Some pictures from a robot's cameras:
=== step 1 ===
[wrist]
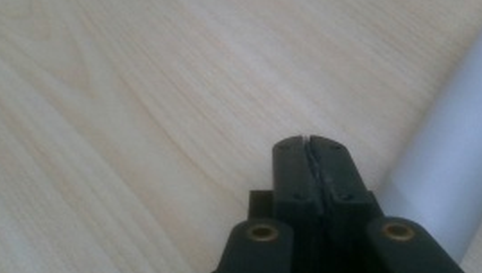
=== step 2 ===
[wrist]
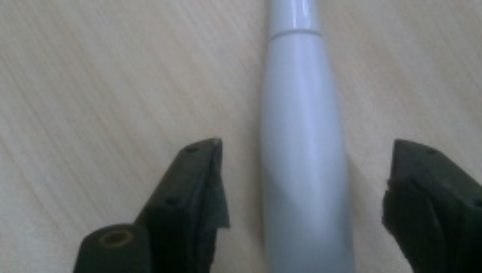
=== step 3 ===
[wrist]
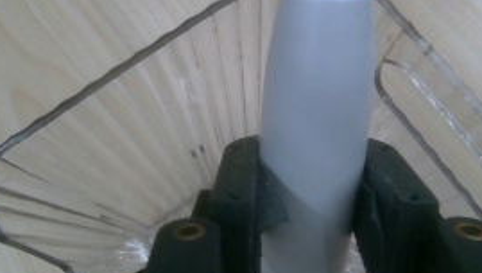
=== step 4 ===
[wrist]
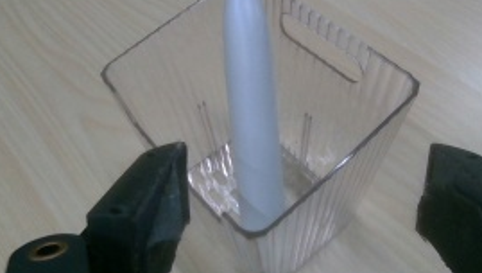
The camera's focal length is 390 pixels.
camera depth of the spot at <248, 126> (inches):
7
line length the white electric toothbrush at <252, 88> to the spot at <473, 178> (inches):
5
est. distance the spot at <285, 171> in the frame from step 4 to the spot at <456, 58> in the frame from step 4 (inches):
7
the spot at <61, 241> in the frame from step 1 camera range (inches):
5
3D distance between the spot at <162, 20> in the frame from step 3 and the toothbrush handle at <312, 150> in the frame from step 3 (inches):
6
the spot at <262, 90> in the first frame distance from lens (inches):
5
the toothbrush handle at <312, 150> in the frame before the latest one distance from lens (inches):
3
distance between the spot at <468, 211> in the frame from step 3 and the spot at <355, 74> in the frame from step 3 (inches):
6
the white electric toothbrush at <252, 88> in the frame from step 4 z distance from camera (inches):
7
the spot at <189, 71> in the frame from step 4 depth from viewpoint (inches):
8
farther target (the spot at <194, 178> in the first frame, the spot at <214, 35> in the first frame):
spot at <214, 35> in the first frame
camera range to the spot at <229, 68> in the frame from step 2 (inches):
5
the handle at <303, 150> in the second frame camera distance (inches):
4
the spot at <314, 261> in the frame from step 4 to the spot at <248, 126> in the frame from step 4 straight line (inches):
4
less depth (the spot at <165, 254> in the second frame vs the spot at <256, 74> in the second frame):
spot at <165, 254> in the second frame
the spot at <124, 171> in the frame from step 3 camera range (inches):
7
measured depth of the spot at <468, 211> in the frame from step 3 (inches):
7
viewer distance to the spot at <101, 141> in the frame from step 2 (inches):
5
